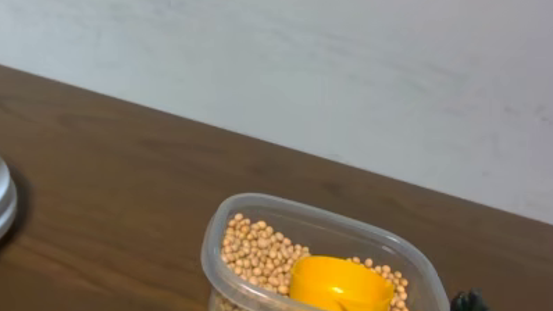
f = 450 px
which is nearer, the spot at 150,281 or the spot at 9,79 The spot at 150,281.
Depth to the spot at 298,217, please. 348 mm.
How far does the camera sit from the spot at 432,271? 328 mm.
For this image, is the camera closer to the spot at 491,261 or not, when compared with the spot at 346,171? Yes.
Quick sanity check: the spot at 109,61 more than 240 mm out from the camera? Yes.
